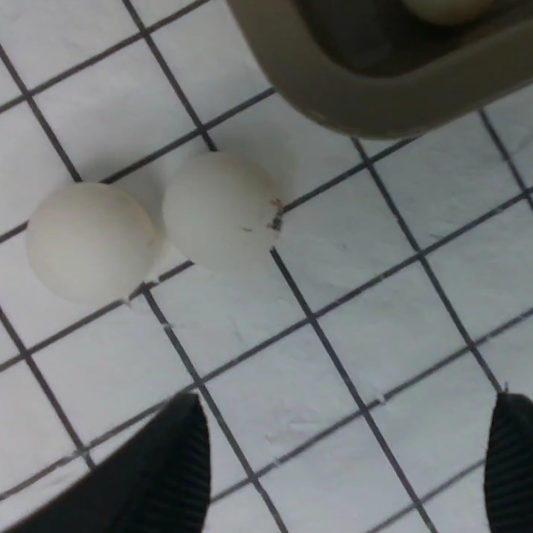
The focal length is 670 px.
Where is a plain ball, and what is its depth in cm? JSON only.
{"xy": [92, 241], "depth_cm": 23.6}
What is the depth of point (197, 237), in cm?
26.1
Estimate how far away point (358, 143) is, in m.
0.268
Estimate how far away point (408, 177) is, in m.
0.269
